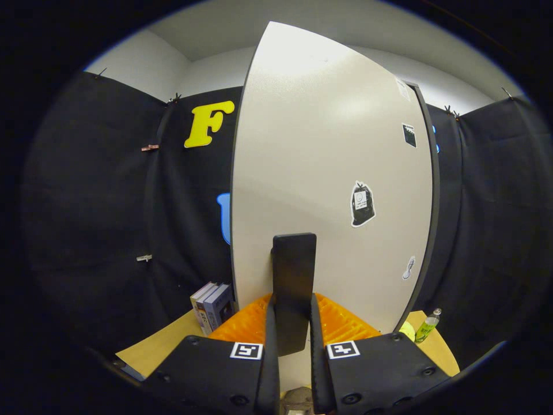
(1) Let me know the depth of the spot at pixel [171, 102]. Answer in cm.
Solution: 87 cm
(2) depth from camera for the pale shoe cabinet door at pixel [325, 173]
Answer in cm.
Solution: 15 cm
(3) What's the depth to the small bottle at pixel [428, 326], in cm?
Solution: 37 cm
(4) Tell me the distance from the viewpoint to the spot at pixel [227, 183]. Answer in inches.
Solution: 33 in
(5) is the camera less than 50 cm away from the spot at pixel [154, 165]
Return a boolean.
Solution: false
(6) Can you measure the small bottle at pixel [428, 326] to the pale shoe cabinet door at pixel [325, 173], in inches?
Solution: 30 in
